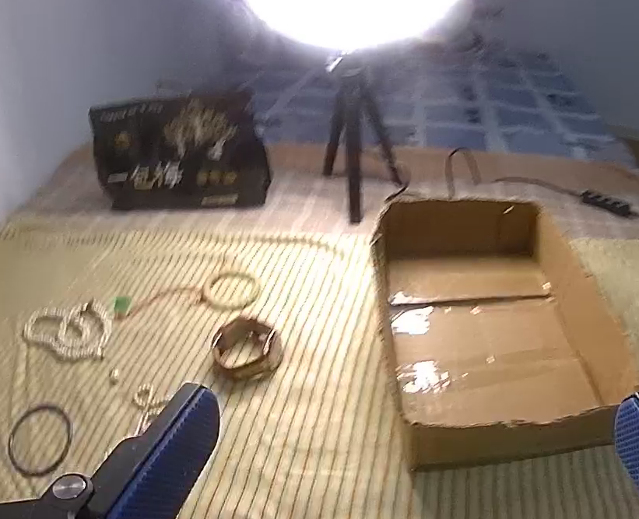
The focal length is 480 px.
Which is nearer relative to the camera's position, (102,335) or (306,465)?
(306,465)

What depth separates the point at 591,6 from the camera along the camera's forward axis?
1355 millimetres

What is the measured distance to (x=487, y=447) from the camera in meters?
0.270

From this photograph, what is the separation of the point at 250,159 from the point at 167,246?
5.69 inches

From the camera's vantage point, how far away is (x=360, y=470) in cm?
30.6

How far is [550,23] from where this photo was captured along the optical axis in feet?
4.725

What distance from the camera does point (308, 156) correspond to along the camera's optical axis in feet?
2.391

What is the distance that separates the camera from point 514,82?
1.128m

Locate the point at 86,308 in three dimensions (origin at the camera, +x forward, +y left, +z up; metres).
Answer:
(0.466, 0.250, -0.052)

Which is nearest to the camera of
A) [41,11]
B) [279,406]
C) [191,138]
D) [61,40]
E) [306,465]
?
[306,465]

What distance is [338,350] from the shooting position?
0.398 metres

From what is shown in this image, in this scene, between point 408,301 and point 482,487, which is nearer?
point 482,487

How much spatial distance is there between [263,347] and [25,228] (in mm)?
437

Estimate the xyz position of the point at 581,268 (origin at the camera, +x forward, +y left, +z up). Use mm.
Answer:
(365, -221, -9)

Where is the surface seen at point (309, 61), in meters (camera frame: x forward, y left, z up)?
(1.252, 0.044, 0.546)

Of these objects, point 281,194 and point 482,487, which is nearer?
point 482,487

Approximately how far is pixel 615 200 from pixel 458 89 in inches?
23.75

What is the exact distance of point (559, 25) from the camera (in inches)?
56.42

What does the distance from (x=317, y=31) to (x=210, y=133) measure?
17.9 centimetres

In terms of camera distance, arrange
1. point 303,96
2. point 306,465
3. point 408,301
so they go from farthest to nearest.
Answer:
point 303,96
point 408,301
point 306,465

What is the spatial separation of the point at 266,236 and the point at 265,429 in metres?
0.249

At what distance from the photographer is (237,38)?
4.144 feet

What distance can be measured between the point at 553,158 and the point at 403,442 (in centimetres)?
56.1
